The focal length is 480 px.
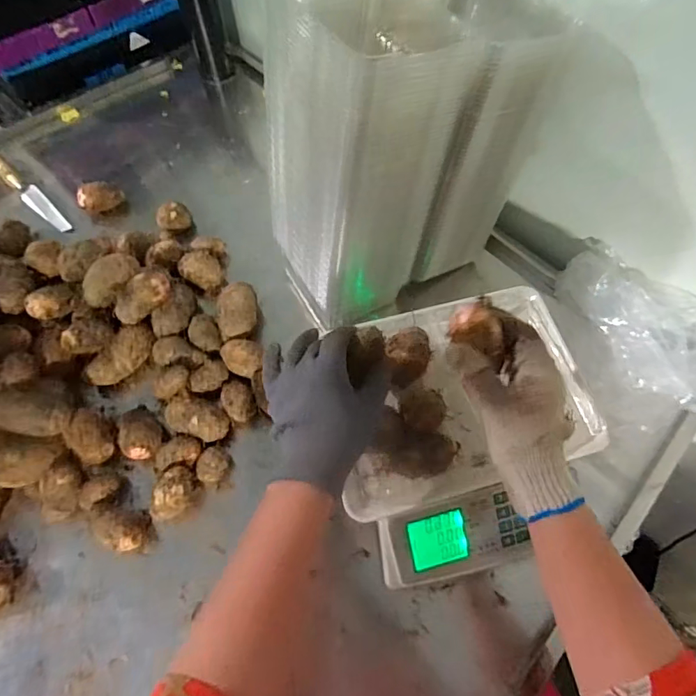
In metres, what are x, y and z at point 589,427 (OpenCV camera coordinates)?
(0.258, 0.083, 0.491)

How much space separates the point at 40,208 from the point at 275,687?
737 millimetres

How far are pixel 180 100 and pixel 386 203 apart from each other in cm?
74.2

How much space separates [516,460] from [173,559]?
0.39 m

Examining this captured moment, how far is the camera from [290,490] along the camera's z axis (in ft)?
1.18

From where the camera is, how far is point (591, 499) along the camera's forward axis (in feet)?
1.79

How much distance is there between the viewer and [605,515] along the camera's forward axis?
536 mm

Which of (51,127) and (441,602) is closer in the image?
(441,602)

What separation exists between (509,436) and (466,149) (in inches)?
11.94

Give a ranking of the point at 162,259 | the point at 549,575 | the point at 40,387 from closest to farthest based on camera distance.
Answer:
1. the point at 549,575
2. the point at 40,387
3. the point at 162,259

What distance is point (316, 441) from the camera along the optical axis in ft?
1.23

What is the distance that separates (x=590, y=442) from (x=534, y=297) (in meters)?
0.18

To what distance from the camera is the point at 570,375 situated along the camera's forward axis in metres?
0.51

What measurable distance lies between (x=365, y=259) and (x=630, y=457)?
396 mm

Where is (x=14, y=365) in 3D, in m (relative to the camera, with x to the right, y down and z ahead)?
(-0.364, 0.016, 0.571)

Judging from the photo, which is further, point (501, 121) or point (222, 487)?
point (222, 487)

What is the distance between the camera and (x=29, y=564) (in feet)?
1.81

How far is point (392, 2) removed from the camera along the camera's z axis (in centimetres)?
44.1

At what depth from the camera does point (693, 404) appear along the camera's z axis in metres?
0.56

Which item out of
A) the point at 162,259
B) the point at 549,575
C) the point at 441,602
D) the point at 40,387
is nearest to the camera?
the point at 549,575

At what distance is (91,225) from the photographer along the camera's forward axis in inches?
30.19

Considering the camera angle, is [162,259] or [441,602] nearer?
[441,602]

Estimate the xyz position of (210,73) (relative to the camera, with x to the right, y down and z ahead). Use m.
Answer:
(-0.253, -0.515, 0.880)
